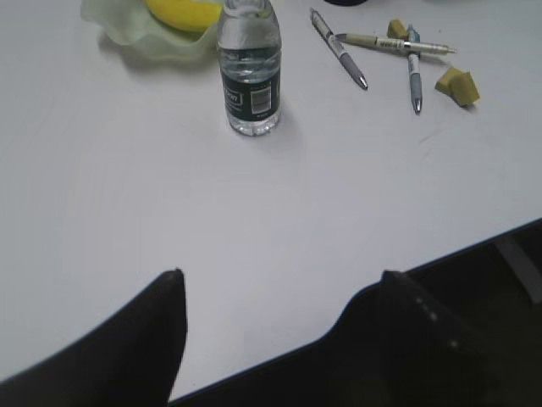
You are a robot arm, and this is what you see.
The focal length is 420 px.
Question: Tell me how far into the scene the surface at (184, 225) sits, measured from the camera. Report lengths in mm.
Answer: around 386 mm

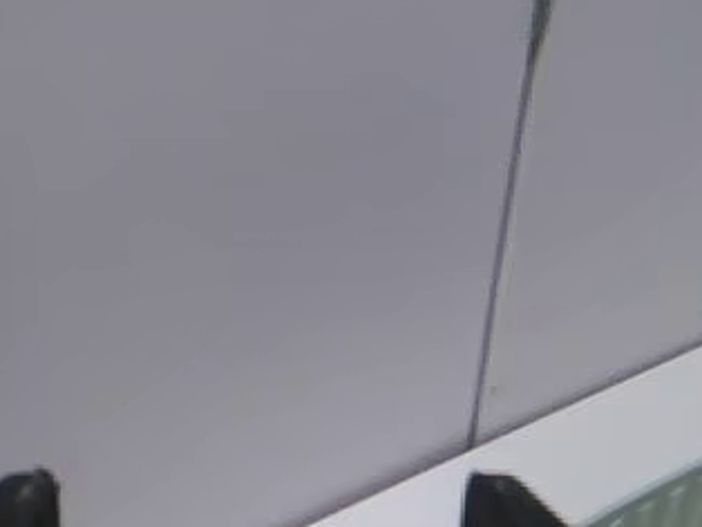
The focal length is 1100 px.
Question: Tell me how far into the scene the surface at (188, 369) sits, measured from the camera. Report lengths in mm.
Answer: around 330 mm

